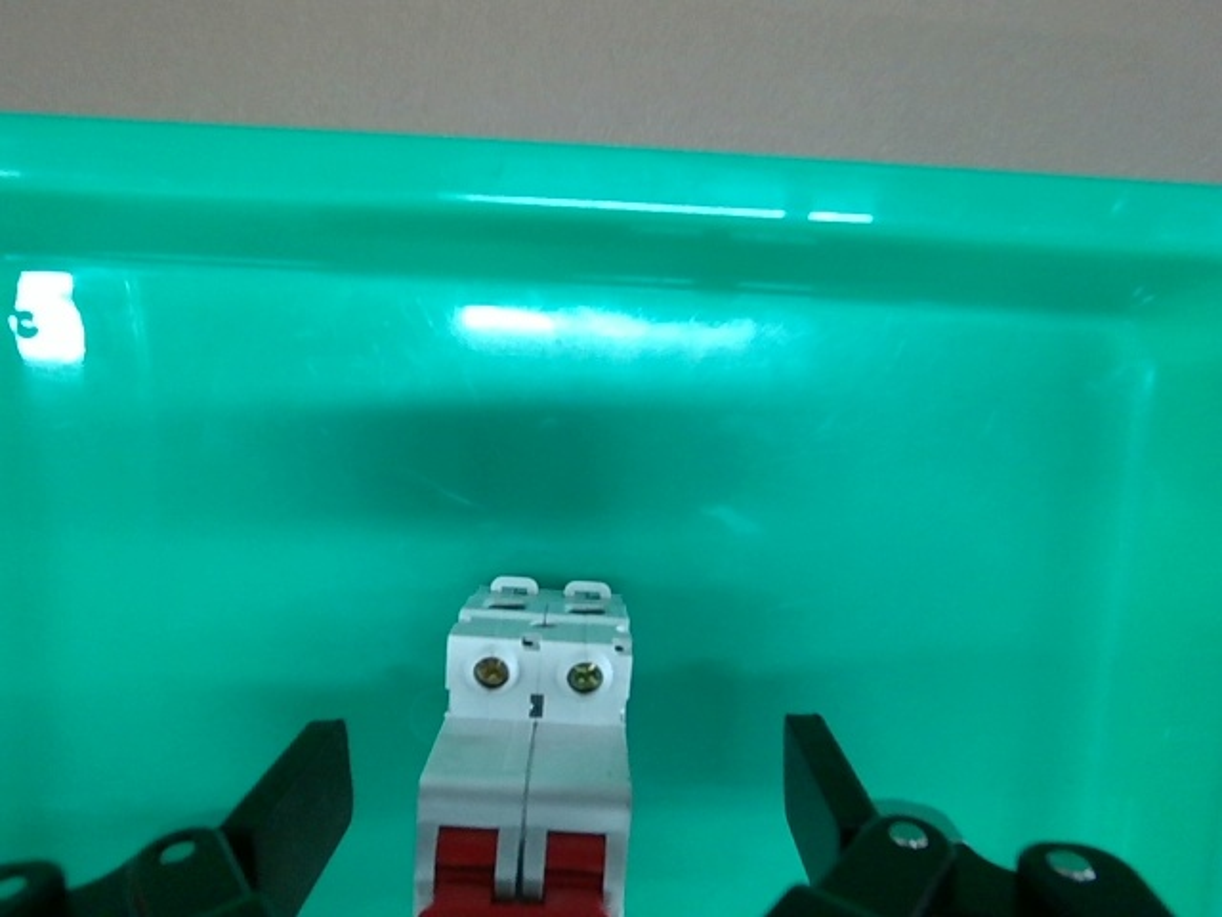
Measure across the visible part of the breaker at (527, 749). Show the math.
True size ≈ 3.5 cm
Endpoints: (434, 745), (627, 754)
Apparent size = sqrt((627 - 434)^2 + (754 - 745)^2) = 193 px
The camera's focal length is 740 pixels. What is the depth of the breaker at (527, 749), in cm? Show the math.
Distance from the camera = focal length * true size / apparent size = 740 * 3.5 / 193 = 13.4 cm
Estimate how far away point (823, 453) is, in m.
0.182
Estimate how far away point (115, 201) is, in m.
0.148
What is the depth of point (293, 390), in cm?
17.6
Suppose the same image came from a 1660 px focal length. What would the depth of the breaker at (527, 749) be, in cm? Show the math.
Distance from the camera = focal length * true size / apparent size = 1660 * 3.5 / 193 = 30.1 cm
